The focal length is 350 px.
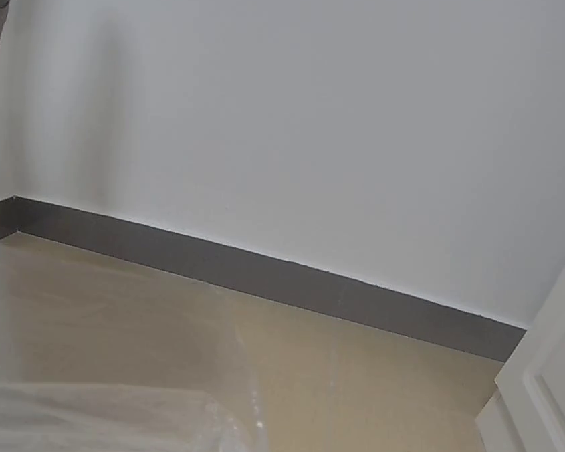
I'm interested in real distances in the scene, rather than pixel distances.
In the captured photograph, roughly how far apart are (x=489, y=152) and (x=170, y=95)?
570 mm

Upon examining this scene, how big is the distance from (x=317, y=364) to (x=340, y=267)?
0.655 ft

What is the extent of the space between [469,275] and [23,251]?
951mm

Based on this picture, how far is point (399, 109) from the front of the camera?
56.7cm

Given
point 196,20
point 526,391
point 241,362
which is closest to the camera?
point 526,391

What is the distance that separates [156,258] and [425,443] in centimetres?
61.6

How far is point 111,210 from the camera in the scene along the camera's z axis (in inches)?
27.51

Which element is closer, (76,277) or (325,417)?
(325,417)

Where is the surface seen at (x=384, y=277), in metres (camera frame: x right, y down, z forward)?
(0.199, 0.096, 0.656)

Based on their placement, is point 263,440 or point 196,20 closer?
point 263,440

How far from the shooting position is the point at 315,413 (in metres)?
0.437

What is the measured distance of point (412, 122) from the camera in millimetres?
570

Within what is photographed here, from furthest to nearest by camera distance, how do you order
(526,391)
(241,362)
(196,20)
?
(196,20), (241,362), (526,391)

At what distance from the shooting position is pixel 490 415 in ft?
1.450

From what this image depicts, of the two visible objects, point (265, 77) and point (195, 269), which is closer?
point (265, 77)

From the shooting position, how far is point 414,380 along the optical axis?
0.549m

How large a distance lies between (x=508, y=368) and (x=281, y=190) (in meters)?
0.477

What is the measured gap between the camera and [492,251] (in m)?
0.606

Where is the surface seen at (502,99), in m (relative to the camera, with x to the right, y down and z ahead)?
(0.368, -0.228, 0.530)

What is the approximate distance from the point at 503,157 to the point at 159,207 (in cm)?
65.1

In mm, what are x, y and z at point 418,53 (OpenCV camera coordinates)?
(220, -287, 536)

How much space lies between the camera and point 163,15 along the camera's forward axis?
57.2 cm

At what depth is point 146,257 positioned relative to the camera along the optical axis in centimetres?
71.1
